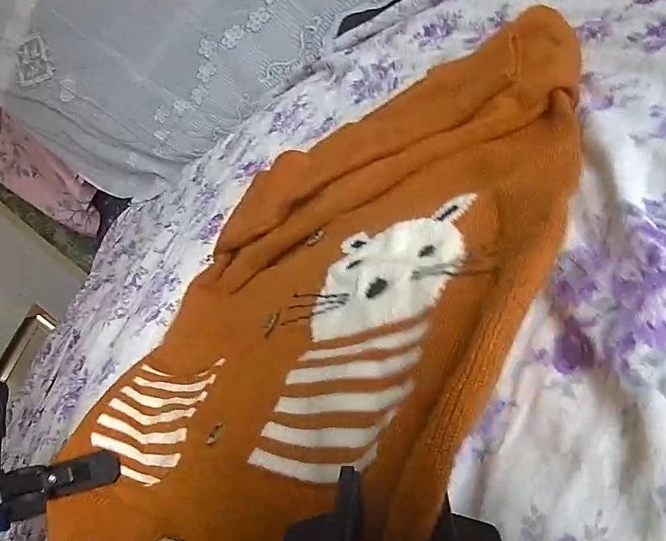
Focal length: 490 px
Input: Looking at this photo, what's the depth of the cardigan at [451, 151] (mm)? A rough figure will do.
Output: 238 millimetres
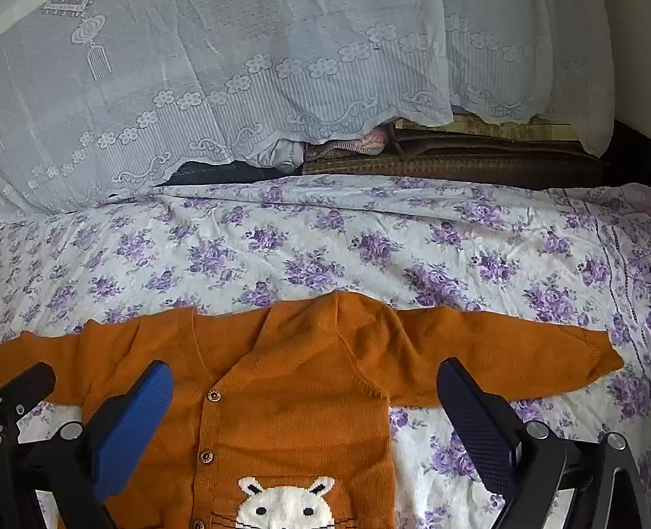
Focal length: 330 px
Input: Looking at this photo, what's the depth of the small orange knit cardigan at [295, 397] (mm)? A rough figure will do.
Output: 266 millimetres
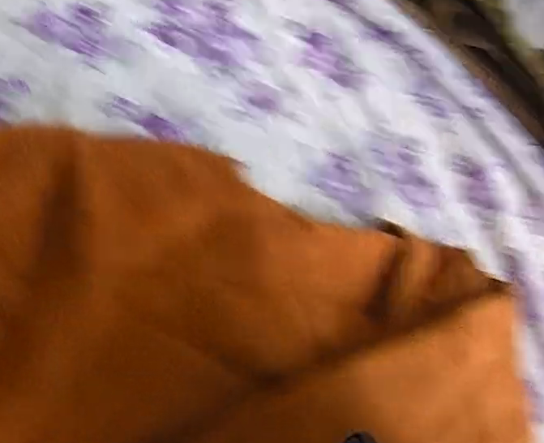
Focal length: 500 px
Input: Looking at this photo, what's the depth of the orange knit garment at [57, 334] (mm)? A rough figure will do.
Output: 129 millimetres
